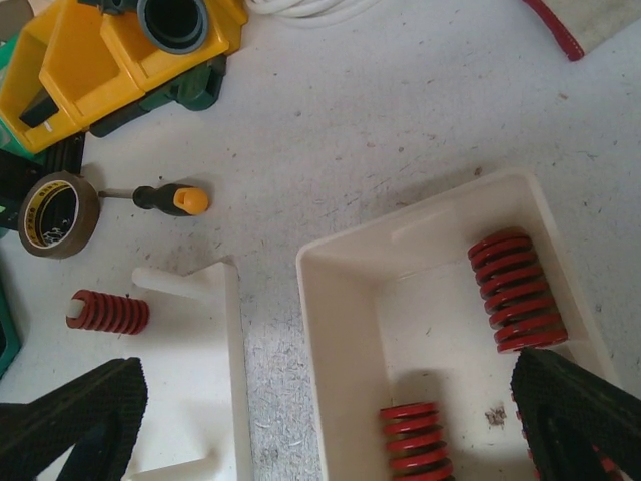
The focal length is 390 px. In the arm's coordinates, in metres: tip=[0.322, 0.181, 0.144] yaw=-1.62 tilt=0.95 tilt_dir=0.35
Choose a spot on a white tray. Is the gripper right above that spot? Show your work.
White tray: pixel (399, 331)
Spot straight below the gripper: (446, 383)
Error right in the image ≈ -0.023 m
Error up in the image ≈ 0.029 m
Image right, in the arm's axes = (cos(yaw), sin(yaw)) = (cos(-1.62), sin(-1.62)) = (-0.049, -0.999)
Image up, in the arm's axes = (-sin(yaw), cos(yaw)) = (0.999, -0.049)
Move = error right × image right + error up × image up = -0.023 × (-0.049, -0.999) + 0.029 × (0.999, -0.049) = (0.030, 0.022) m
Goal = tip + move = (0.322, 0.181) + (0.030, 0.022) = (0.352, 0.203) m
Distance to move = √(0.030² + 0.022²) = 0.037 m
Lined up (within 0.02 m)? 0.037 ≥ 0.02, so no
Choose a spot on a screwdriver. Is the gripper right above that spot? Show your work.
Screwdriver: pixel (174, 199)
Spot straight below the gripper: (446, 383)
Error right in the image ≈ -0.198 m
Error up in the image ≈ 0.146 m
Image right, in the arm's axes = (cos(yaw), sin(yaw)) = (cos(-1.62), sin(-1.62)) = (-0.049, -0.999)
Image up, in the arm's axes = (-sin(yaw), cos(yaw)) = (0.999, -0.049)
Move = error right × image right + error up × image up = -0.198 × (-0.049, -0.999) + 0.146 × (0.999, -0.049) = (0.156, 0.191) m
Goal = tip + move = (0.322, 0.181) + (0.156, 0.191) = (0.478, 0.372) m
Distance to move = √(0.156² + 0.191²) = 0.247 m
Lined up (within 0.02 m)? 0.247 ≥ 0.02, so no
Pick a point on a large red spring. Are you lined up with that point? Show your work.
Large red spring: pixel (417, 446)
Spot straight below the gripper: (446, 383)
Error right in the image ≈ -0.011 m
Error up in the image ≈ -0.027 m
Image right, in the arm's axes = (cos(yaw), sin(yaw)) = (cos(-1.62), sin(-1.62)) = (-0.049, -0.999)
Image up, in the arm's axes = (-sin(yaw), cos(yaw)) = (0.999, -0.049)
Move = error right × image right + error up × image up = -0.011 × (-0.049, -0.999) + (-0.027) × (0.999, -0.049) = (-0.026, 0.012) m
Goal = tip + move = (0.322, 0.181) + (-0.026, 0.012) = (0.296, 0.193) m
Distance to move = √((-0.026)² + 0.012²) = 0.029 m
Lined up (within 0.02 m)? 0.029 ≥ 0.02, so no
